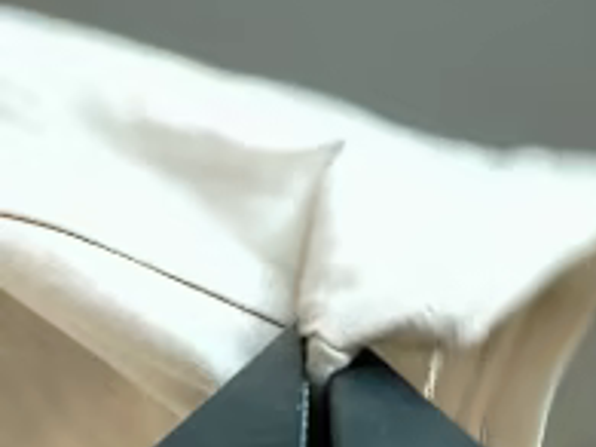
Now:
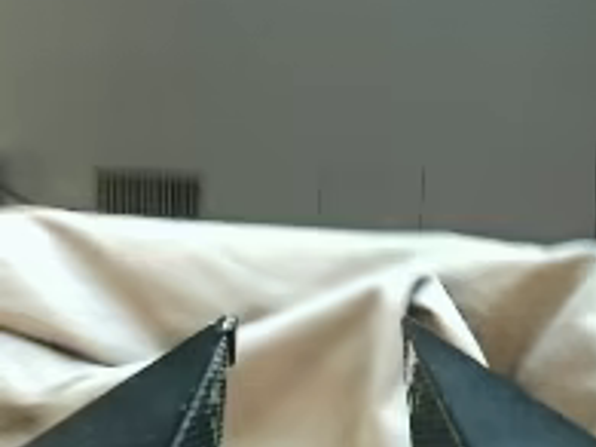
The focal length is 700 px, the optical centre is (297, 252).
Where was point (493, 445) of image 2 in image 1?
on the gripper
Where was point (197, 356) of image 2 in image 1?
on the gripper
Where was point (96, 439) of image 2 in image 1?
on the gripper
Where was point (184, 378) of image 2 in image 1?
on the gripper
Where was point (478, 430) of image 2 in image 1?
on the gripper
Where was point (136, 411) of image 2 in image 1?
on the gripper
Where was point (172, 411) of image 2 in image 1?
on the gripper
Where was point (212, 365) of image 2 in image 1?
on the gripper
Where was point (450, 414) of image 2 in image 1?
on the gripper
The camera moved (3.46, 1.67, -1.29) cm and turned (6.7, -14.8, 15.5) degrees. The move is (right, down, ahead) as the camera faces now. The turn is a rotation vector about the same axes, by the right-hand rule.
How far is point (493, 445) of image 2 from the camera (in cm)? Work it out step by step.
Match in image 1: it moves with the camera, so can't triangulate
Depth by eye ~ 10.9 cm
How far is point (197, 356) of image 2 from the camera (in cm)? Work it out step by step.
Match in image 1: it moves with the camera, so can't triangulate
Depth by eye ~ 14.1 cm
